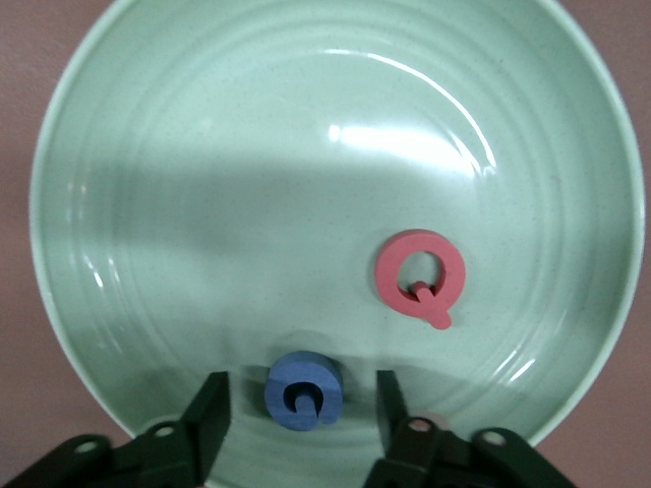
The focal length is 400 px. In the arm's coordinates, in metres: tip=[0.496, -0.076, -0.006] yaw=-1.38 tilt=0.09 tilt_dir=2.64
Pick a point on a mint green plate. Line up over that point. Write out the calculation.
Mint green plate: at (236, 153)
Spot straight below the gripper: (302, 388)
Error right in the image: about -0.021 m
Error up in the image: about 0.096 m
Image right, in the arm's axes = (cos(yaw), sin(yaw)) = (cos(-1.38), sin(-1.38)) = (0.190, -0.982)
Image up, in the arm's axes = (-sin(yaw), cos(yaw)) = (0.982, 0.190)
Move = error right * image right + error up * image up = -0.021 * (0.190, -0.982) + 0.096 * (0.982, 0.190) = (0.090, 0.039) m
New position = tip + move = (0.496, -0.076) + (0.090, 0.039) = (0.586, -0.037) m
Distance to move = sqrt(0.090^2 + 0.039^2) = 0.098 m
Lined up before moving (within 0.02 m)? 0.098 >= 0.02, so no
